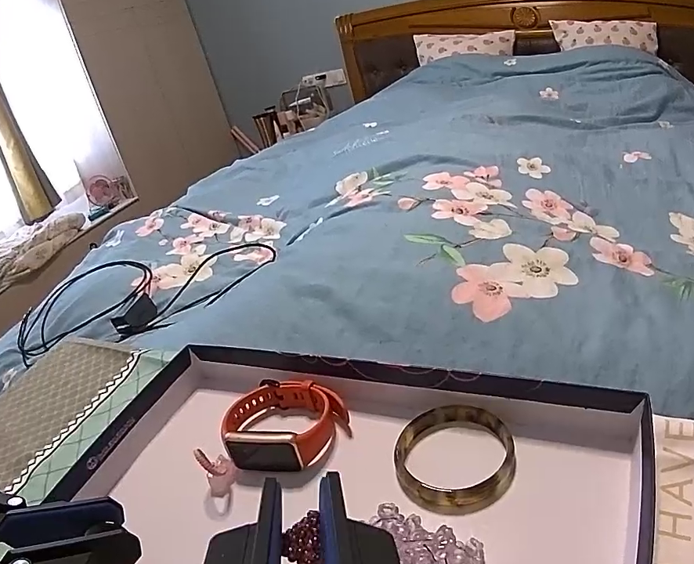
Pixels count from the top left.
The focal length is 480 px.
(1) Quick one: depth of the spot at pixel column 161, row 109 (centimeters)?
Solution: I'd estimate 247.6 cm.
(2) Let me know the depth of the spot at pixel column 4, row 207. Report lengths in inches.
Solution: Estimated at 82.5 in.
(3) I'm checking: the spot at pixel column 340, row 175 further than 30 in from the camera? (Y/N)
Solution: Y
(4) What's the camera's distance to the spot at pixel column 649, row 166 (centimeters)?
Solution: About 81.5 cm from the camera.
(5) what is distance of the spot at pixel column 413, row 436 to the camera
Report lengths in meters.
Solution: It's about 0.250 m away.
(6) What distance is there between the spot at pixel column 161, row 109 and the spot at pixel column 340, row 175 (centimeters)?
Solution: It's about 196.6 cm.
